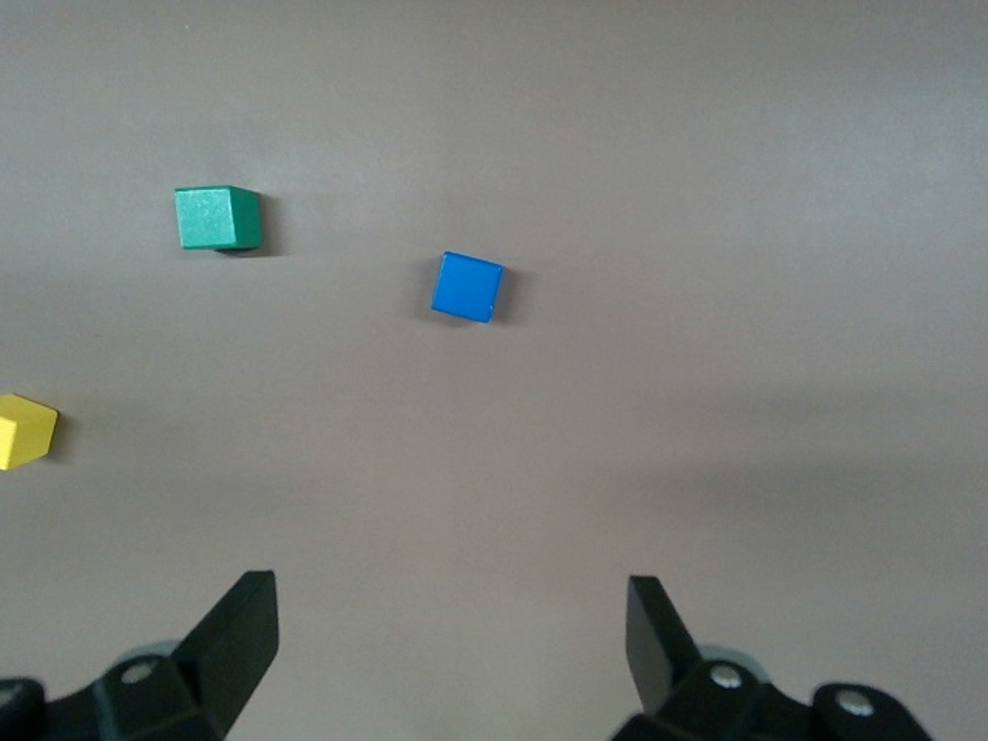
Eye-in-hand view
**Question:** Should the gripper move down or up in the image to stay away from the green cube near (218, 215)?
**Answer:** Down

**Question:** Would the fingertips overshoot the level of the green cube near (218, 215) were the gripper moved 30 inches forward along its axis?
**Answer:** Yes

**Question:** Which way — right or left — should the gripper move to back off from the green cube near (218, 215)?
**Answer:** Right

